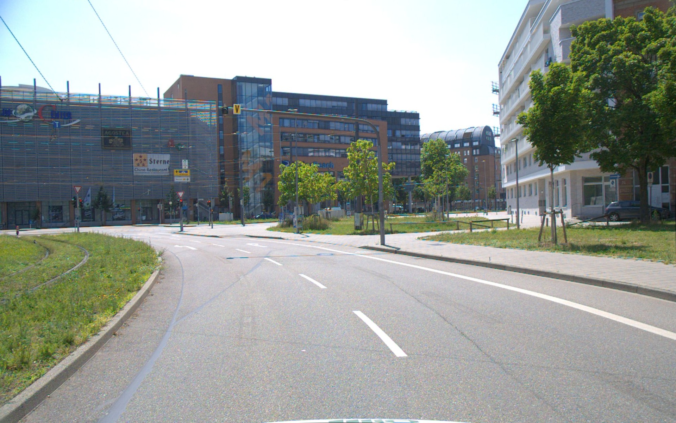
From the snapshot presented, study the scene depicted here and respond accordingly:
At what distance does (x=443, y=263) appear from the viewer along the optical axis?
18091 millimetres

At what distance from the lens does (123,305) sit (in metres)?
8.92

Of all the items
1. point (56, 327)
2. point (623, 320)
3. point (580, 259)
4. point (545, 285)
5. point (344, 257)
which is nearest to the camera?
point (56, 327)

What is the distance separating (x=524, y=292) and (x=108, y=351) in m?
7.52

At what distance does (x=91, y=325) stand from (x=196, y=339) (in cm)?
151

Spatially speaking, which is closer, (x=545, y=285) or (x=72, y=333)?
(x=72, y=333)

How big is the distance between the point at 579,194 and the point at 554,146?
98.0 ft

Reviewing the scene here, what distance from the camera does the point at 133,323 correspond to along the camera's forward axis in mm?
8324

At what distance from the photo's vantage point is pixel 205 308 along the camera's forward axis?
9.63 meters

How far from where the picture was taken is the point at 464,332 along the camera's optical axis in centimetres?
732

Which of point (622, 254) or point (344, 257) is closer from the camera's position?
point (622, 254)

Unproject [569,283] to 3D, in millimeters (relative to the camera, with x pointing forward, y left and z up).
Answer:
(11992, -4777, -1522)

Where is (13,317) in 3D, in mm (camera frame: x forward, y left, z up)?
(7541, 4377, -1383)

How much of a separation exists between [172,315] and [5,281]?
7215 mm

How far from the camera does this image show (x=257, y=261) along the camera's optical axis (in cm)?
1966

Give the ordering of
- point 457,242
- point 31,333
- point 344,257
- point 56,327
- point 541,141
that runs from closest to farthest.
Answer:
point 31,333 < point 56,327 < point 541,141 < point 344,257 < point 457,242

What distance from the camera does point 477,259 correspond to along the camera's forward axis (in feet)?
57.0

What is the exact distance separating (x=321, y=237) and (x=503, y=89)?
4886 centimetres

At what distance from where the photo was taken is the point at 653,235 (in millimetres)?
21862

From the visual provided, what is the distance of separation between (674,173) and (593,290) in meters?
36.1

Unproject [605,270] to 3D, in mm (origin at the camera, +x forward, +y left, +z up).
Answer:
(12791, -5897, -1334)

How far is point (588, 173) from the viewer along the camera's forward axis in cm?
4607

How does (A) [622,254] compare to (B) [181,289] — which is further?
(A) [622,254]
